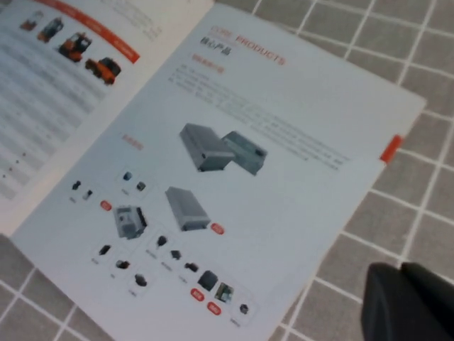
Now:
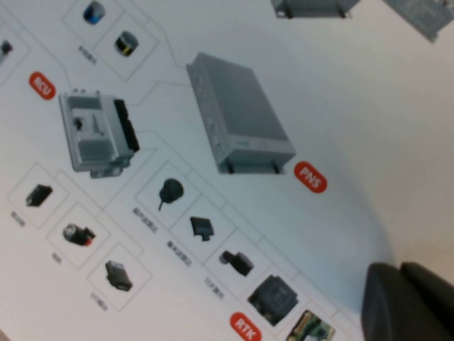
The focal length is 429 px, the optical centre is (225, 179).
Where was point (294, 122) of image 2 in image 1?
[209, 208]
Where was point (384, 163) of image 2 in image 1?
[244, 220]
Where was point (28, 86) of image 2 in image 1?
[100, 206]
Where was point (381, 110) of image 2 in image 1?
[241, 201]
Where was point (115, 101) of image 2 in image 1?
[136, 208]
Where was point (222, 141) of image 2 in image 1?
[181, 219]
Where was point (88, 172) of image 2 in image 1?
[126, 237]
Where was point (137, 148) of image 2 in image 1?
[146, 225]
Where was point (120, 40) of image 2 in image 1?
[138, 185]
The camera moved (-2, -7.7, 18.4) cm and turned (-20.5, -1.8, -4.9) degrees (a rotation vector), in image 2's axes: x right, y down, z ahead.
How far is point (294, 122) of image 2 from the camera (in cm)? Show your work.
Same point in image 1: (209, 208)
Lens distortion: small
Without the rotation = (209, 208) rotated by (20.5, 1.8, 4.9) degrees = (227, 50)
Parallax in y = 50 - 122 = -72 px
Pixels from centre = 50 - 179 = -129 px
Depth = (focal length × move down - pixels from centre × move ahead) / parallax = (429 × (-7.7) - (-129) × 18.4) / (-72) = (-3303.3 - (-2373.6)) / (-72) = -929.7 / (-72) = 12.9 cm
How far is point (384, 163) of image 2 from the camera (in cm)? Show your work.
Same point in image 1: (244, 220)
Lens distortion: small
Without the rotation = (244, 220) rotated by (20.5, 1.8, 4.9) degrees = (262, 66)
Parallax in x = 262 - 384 = -122 px
Pixels from centre = 262 - 225 = 37 px
Depth = (focal length × move right - pixels from centre × move ahead) / parallax = (429 × (-2) - 37 × 18.4) / (-122) = (-858 - 680.8) / (-122) = -1538.8 / (-122) = 12.6 cm
